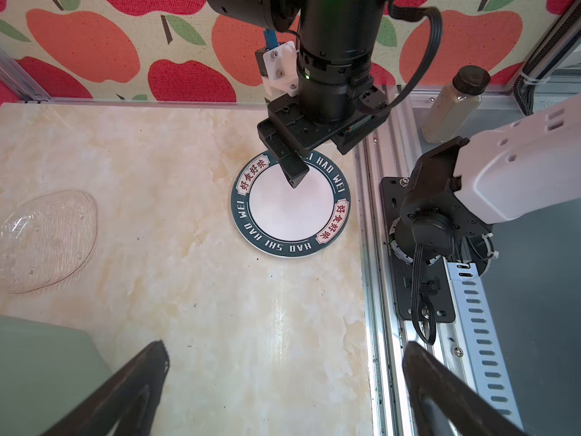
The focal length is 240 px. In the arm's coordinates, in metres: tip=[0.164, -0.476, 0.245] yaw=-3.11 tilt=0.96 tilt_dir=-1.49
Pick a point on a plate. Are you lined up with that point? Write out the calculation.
Plate: pixel (289, 221)
Going straight down, the gripper lands at: (293, 352)
Gap right in the image ~ 0.000 m
Gap up in the image ~ 0.162 m
Image right, in the arm's axes = (cos(yaw), sin(yaw)) = (cos(-3.11), sin(-3.11)) = (-1.000, -0.032)
Image up, in the arm's axes = (-sin(yaw), cos(yaw)) = (0.032, -1.000)
Move = gap right * image right + gap up * image up = 0.000 * (-1.000, -0.032) + 0.162 * (0.032, -1.000) = (0.005, -0.162) m
Goal = tip + move = (0.164, -0.476) + (0.005, -0.162) = (0.169, -0.638) m
Distance to move = sqrt(0.005**2 + (-0.162)**2) = 0.162 m
Lined up (within 0.02 m)? 0.162 >= 0.02, so no
